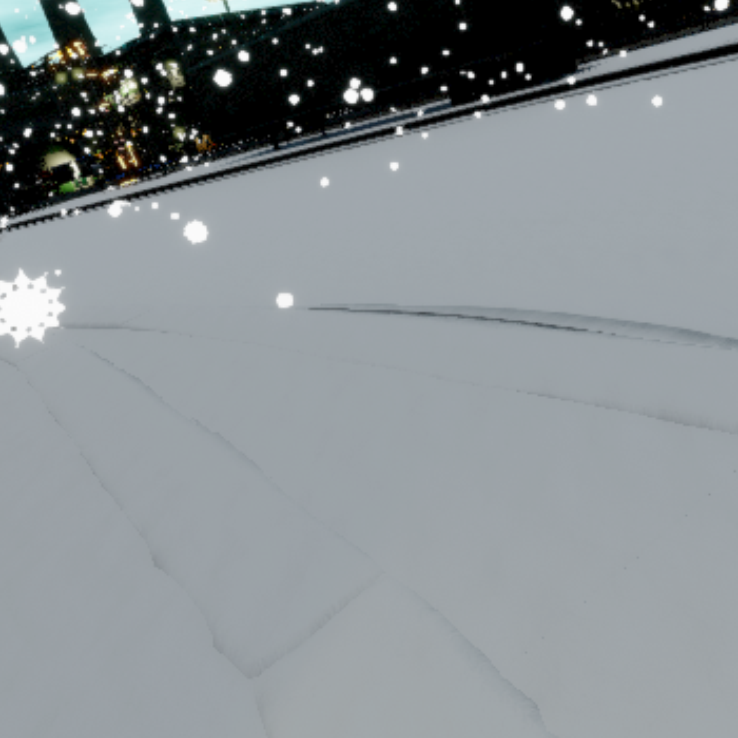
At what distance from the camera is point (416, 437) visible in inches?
78.5

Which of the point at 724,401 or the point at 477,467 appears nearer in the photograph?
the point at 724,401

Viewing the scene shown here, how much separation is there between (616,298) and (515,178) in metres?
3.92

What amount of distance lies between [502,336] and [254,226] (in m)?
7.55

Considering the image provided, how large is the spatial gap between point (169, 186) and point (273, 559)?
2475 cm

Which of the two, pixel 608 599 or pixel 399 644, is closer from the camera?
pixel 608 599

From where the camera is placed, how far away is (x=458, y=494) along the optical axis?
1.67 metres

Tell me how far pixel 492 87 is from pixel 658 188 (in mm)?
13011

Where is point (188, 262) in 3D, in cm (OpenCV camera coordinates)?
(-207, -130, 825)

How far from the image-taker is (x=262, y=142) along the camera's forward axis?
3615cm

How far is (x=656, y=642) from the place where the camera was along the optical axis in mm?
1116

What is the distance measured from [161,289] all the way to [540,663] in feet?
21.3

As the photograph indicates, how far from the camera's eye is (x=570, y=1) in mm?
14221

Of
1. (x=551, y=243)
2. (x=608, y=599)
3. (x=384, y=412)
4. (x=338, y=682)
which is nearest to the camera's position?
(x=608, y=599)

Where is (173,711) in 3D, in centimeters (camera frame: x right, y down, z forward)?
(-34, 60, 143)

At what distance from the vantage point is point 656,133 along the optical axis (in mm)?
6314

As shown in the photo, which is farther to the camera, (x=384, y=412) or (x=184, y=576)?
(x=384, y=412)

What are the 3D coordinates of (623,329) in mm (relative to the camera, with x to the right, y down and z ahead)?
(986, -150, 2511)

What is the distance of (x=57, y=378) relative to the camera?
12.8ft

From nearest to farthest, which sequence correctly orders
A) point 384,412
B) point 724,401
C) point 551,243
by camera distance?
point 724,401, point 384,412, point 551,243

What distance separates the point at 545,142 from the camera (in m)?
8.21

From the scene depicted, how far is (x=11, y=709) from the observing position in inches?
63.8

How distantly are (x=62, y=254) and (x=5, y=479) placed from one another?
41.7ft
